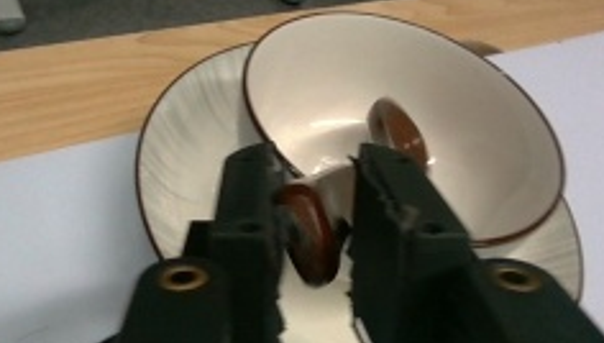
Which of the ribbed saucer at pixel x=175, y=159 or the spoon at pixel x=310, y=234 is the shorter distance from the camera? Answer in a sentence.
Of the ribbed saucer at pixel x=175, y=159 and the spoon at pixel x=310, y=234, nearest the camera position is the spoon.
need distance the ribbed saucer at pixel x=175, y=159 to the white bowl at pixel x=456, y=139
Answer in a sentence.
A string stretched from the ribbed saucer at pixel x=175, y=159 to the white bowl at pixel x=456, y=139 would measure 113mm.
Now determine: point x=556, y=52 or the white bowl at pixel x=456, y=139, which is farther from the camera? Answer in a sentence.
Between point x=556, y=52 and the white bowl at pixel x=456, y=139, the object deeper in the scene is point x=556, y=52.
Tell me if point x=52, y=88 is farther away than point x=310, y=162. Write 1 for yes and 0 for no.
1
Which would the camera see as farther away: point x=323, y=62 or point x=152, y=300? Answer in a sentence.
Out of point x=323, y=62 and point x=152, y=300, the one further from the camera is point x=323, y=62.
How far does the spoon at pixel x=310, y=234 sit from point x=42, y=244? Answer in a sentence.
The segment joining point x=42, y=244 and the spoon at pixel x=310, y=234 has a length of 146mm.
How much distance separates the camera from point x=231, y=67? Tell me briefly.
Point x=231, y=67 sits 258mm from the camera.
